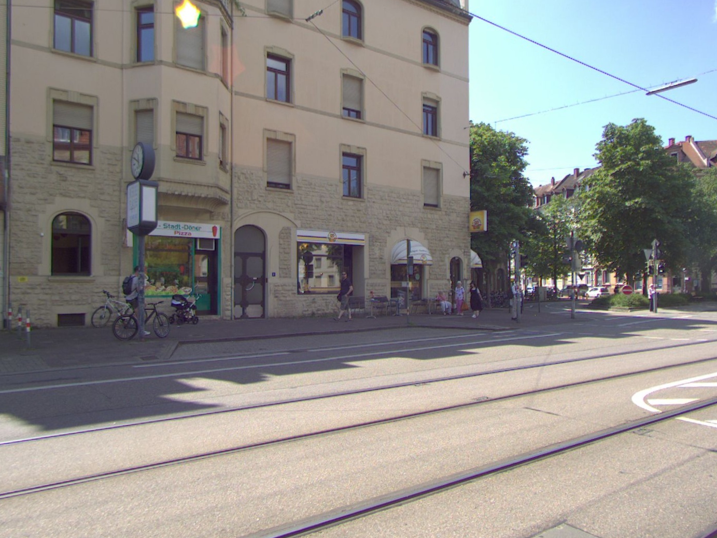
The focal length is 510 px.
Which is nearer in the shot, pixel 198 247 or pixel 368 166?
pixel 198 247

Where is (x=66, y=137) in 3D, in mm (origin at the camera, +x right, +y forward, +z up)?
(-9563, 16132, 4135)

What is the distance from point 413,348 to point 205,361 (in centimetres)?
481

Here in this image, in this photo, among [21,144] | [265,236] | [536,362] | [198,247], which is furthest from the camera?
[265,236]

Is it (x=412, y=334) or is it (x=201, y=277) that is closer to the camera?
(x=412, y=334)

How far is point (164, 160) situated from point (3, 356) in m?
8.37

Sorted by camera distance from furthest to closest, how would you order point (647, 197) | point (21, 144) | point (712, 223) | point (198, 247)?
point (712, 223) > point (647, 197) > point (198, 247) > point (21, 144)

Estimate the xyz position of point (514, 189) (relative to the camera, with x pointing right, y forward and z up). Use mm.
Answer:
(12412, 41858, 6154)

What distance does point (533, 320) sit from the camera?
21.8 metres

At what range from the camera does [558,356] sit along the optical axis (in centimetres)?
1023

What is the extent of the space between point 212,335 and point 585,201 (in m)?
34.5

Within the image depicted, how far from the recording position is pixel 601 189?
123 ft

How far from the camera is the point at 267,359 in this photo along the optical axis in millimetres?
10537

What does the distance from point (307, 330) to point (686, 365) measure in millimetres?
10241

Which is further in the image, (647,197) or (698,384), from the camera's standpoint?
(647,197)

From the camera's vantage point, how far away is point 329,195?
73.5 ft

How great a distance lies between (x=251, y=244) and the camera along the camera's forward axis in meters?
20.3

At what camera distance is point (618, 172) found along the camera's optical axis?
38.1 metres

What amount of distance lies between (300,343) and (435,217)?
1433cm

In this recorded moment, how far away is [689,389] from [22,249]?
55.5ft

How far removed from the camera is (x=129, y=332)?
13510 millimetres

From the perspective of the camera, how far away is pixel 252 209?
65.6 ft

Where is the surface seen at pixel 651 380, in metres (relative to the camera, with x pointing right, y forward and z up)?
(4.25, 7.74, -1.56)
